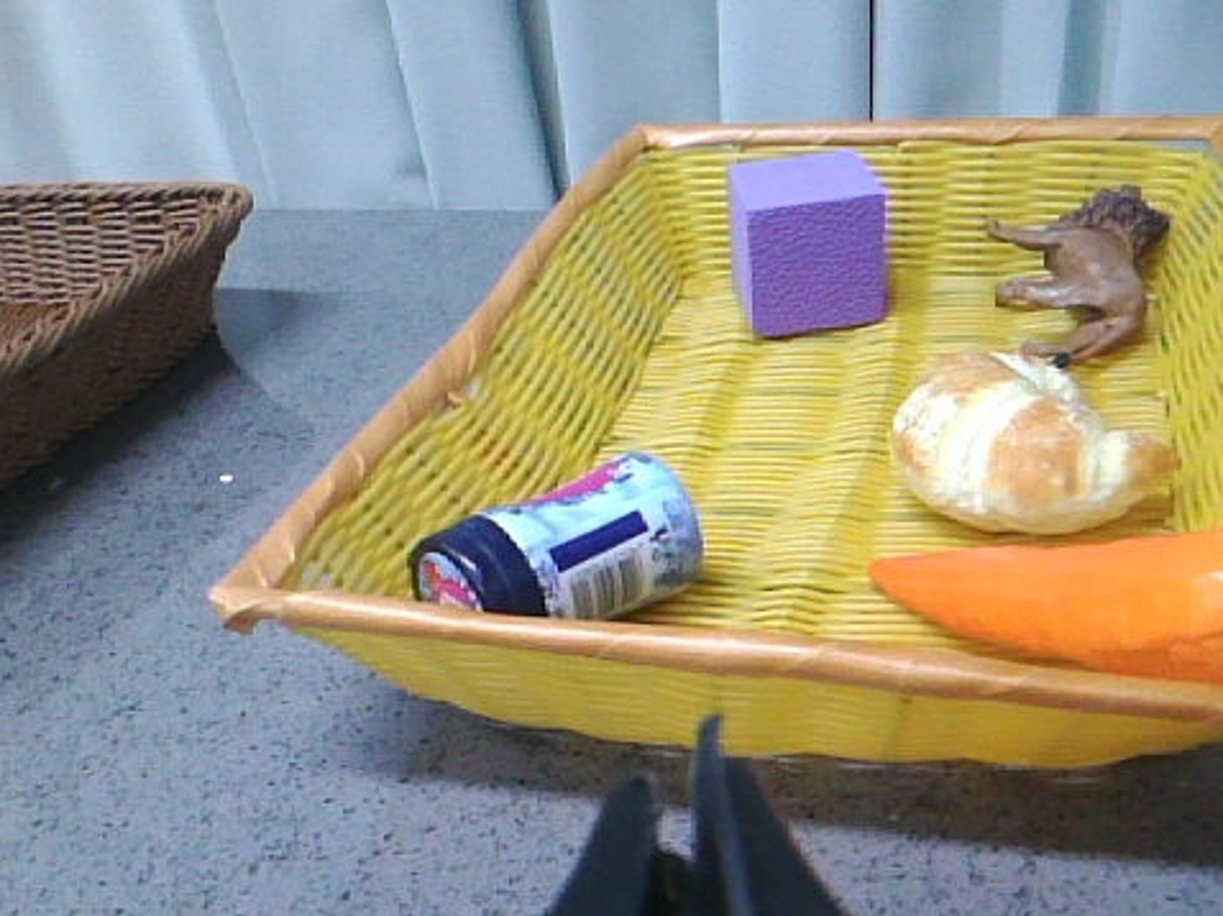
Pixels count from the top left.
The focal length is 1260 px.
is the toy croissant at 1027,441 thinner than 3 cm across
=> Nope.
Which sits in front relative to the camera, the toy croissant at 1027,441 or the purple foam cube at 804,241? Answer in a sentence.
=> Between the toy croissant at 1027,441 and the purple foam cube at 804,241, the one that comes first in depth is the toy croissant.
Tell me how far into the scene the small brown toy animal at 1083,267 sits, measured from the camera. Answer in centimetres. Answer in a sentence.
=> From the viewpoint of this photo, the small brown toy animal at 1083,267 is 52.8 cm away.
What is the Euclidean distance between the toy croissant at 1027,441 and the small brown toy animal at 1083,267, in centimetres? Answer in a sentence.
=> A straight line from the toy croissant at 1027,441 to the small brown toy animal at 1083,267 would be 16.0 cm long.
